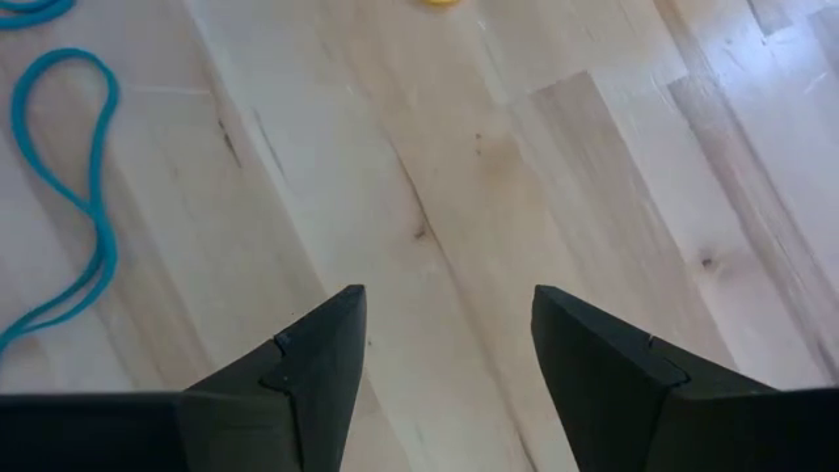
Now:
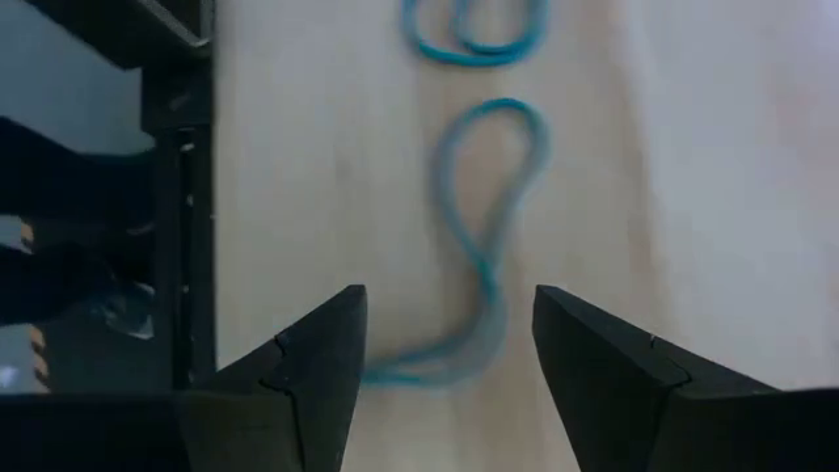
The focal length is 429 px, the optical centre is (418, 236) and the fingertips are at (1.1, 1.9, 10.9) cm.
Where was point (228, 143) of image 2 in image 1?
out of view
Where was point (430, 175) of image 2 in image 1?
[13, 137]
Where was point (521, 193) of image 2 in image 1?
[107, 131]
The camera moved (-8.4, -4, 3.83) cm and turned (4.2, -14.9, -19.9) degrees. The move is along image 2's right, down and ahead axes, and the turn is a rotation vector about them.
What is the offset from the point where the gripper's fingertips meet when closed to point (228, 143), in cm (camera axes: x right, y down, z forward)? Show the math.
In image 1: out of view, so can't triangulate
Estimated depth ~ 14.4 cm
Right of the camera = (x - centre x) * depth / focal length = (228 - 418) * 14.4 / 429 = -6.4 cm
Down from the camera = (y - centre y) * depth / focal length = (143 - 236) * 14.4 / 429 = -3.1 cm
From the fingertips = (right, down, depth) - fingertips = (-6.4, -3.1, 14.4) - (1.1, 1.9, 10.9) = (-7.5, -5.0, 3.5) cm
Would closing now pinch that exact spot? no
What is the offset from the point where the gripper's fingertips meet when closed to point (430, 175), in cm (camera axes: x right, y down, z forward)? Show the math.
In image 1: (13, 137)
Lens distortion: small
With the camera's turn undone = (13, 137) rotated by (-4.2, 14.9, 19.9) degrees = (229, 92)
Shift in x = 229 - 430 = -201 px
Pixels from centre = 229 - 418 = -189 px
Depth = (focal length * move right - pixels from centre * move ahead) / shift = (429 * (-8.4) - (-189) * 3.83) / (-201) = (-3603.6 - (-723.87)) / (-201) = -2879.73 / (-201) = 14.3 cm
Right of the camera = (x - centre x) * depth / focal length = (430 - 418) * 14.3 / 429 = 0.4 cm
Down from the camera = (y - centre y) * depth / focal length = (175 - 236) * 14.3 / 429 = -2.0 cm
From the fingertips = (right, down, depth) - fingertips = (0.4, -2.0, 14.3) - (1.1, 1.9, 10.9) = (-0.7, -3.9, 3.4) cm
Would closing now pinch that exact spot? no
